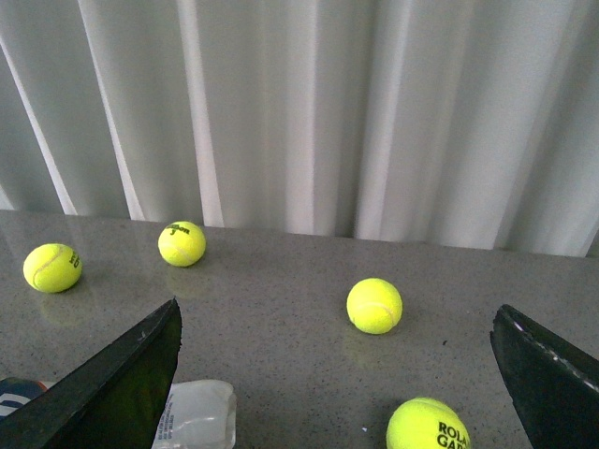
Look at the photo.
What's the depth to the spot at pixel (194, 134)? Give it in cm. 60.0 cm
How far does the camera sit from the spot at pixel (202, 312)? Give it in cm. 49.7 cm
Work out how far the spot at pixel (194, 134) is from the spot at pixel (367, 31). Give it in cm. 30.3 cm
